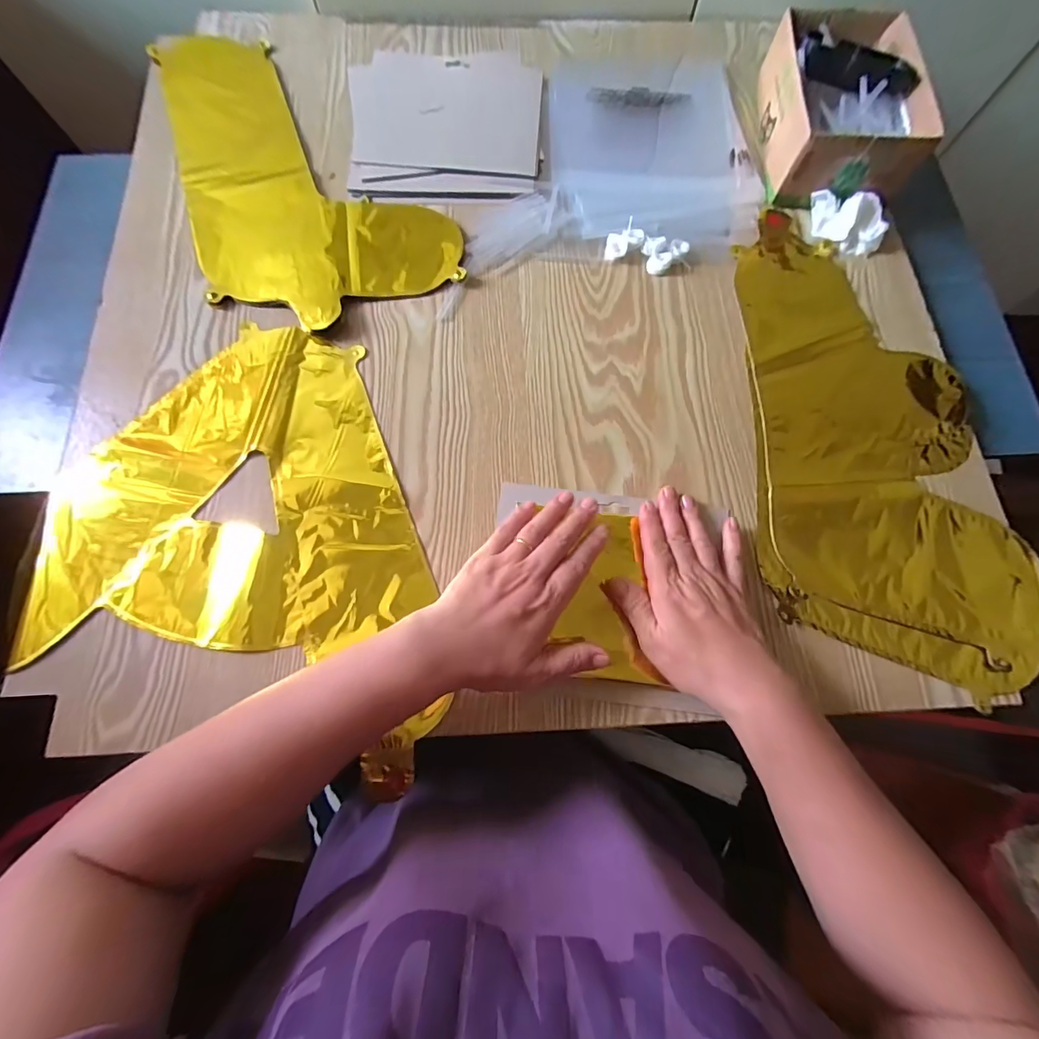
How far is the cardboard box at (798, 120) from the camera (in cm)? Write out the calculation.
Endpoints: (805, 10), (805, 203)
True span ≈ 20.0 cm
Span in pixels = 203 - 10 = 193 px
Focal length ≈ 460 px
Distance = focal length * true span / span in pixels = 460 * 20.0 / 193 = 47.7 cm
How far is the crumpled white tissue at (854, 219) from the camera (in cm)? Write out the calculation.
Endpoints: (810, 224), (889, 224)
True span ≈ 7.9 cm
Span in pixels = 889 - 810 = 79 px
Distance = focal length * true span / span in pixels = 460 * 7.9 / 79 = 46.0 cm
